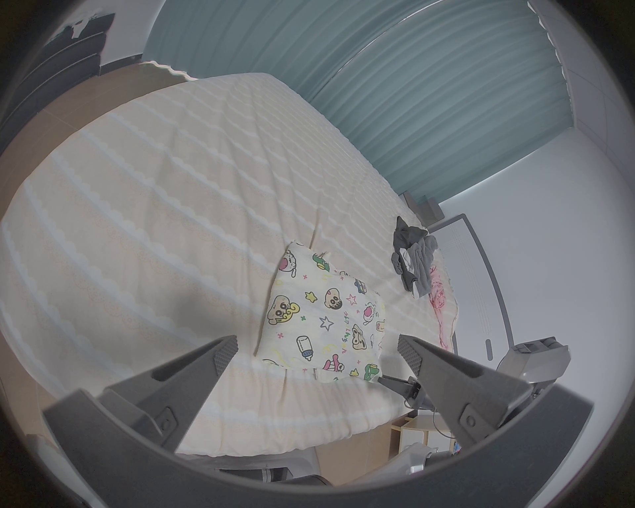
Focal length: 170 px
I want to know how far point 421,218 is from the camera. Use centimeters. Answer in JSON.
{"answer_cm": 169.4}
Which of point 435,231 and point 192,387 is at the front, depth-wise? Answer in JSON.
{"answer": "point 192,387"}
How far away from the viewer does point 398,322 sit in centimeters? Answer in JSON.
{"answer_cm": 52.6}
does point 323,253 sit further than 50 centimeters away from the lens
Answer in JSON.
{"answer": false}
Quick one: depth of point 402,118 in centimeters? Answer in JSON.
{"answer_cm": 105.7}
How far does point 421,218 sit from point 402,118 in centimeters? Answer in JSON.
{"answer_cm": 105.3}
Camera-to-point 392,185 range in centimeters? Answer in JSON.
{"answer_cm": 161.4}
